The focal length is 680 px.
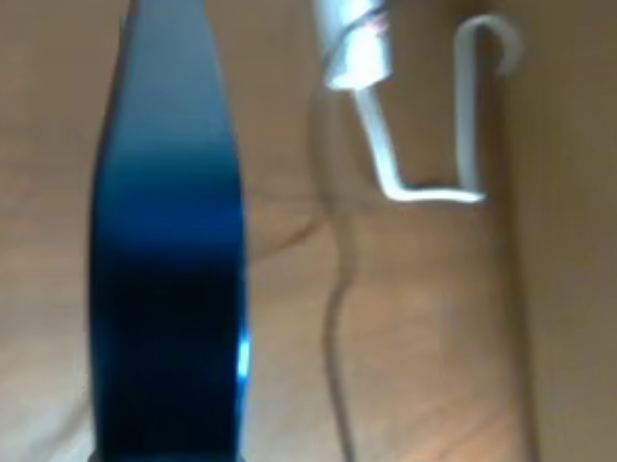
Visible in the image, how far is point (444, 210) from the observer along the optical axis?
2.498 ft

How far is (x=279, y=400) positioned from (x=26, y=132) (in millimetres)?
259

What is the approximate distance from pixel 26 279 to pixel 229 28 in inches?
9.52

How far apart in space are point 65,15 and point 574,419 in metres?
0.838

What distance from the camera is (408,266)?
0.674 meters

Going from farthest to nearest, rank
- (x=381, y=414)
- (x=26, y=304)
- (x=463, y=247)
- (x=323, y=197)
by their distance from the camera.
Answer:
1. (x=463, y=247)
2. (x=381, y=414)
3. (x=323, y=197)
4. (x=26, y=304)

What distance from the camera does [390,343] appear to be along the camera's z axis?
2.059 ft

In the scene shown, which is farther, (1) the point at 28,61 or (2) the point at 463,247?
(2) the point at 463,247

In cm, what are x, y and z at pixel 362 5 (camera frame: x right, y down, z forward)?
(4.2, -18.8, 58.2)

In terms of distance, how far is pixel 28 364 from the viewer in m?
0.307

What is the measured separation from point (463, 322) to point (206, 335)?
75.2cm

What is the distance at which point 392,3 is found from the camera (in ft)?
2.286

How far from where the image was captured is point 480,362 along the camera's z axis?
31.97 inches

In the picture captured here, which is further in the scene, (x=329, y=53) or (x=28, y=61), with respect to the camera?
(x=329, y=53)

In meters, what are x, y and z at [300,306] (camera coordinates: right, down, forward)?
(-0.008, 0.056, 0.511)

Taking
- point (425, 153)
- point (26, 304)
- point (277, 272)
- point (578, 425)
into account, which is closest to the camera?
point (26, 304)

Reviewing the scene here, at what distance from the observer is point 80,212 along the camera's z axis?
0.342 m

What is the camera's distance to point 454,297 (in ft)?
2.503

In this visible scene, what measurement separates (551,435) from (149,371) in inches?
39.26

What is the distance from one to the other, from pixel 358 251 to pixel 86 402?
0.309 meters

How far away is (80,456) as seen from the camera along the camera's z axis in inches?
12.93

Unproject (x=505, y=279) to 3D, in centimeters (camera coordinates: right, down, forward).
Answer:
(23.6, 6.0, 90.6)

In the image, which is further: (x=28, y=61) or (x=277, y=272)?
(x=277, y=272)
